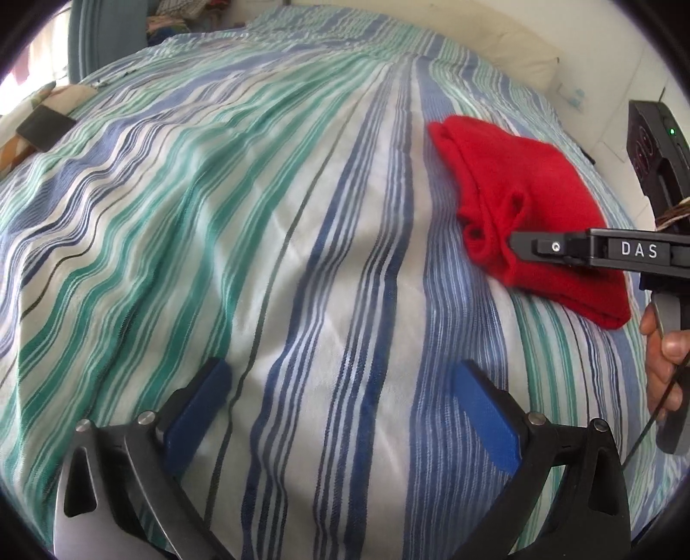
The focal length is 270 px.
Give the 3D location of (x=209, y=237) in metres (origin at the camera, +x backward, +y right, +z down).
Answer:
(-0.109, -0.060, -0.021)

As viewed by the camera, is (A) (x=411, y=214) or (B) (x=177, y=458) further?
(A) (x=411, y=214)

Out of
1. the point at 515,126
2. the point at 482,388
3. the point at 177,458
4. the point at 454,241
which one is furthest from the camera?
the point at 515,126

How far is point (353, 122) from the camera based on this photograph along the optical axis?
20.0cm

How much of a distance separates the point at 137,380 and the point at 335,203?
0.124 meters

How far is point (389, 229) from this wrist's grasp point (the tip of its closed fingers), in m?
0.068

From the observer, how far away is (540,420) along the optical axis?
54mm

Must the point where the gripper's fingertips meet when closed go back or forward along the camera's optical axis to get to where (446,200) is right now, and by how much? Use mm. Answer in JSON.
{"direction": "forward", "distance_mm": 33}

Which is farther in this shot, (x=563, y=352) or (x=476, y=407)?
(x=563, y=352)

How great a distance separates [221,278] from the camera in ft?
0.325

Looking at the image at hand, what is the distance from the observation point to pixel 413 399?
9.0 cm

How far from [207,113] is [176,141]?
0.054 metres

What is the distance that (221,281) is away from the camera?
0.099 metres

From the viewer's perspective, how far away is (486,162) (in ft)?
0.591

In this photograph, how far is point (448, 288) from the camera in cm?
12.3

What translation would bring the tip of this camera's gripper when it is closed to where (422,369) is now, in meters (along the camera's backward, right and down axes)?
(0.033, 0.032, -0.001)

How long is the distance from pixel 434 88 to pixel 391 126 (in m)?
0.307

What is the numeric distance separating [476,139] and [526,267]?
141mm

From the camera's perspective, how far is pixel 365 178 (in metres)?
0.154

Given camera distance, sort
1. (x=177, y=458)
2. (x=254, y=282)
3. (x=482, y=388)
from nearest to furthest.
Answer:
(x=177, y=458)
(x=482, y=388)
(x=254, y=282)

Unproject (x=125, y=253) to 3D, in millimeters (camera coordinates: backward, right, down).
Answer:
(-95, -104, -14)

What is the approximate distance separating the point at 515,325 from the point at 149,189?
221 millimetres

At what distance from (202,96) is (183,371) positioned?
0.908ft

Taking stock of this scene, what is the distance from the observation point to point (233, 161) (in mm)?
141

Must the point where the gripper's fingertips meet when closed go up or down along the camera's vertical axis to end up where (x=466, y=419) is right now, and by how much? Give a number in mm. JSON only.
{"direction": "down", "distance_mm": 21}

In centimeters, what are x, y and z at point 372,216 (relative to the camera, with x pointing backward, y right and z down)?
(-13.6, 1.7, -3.5)
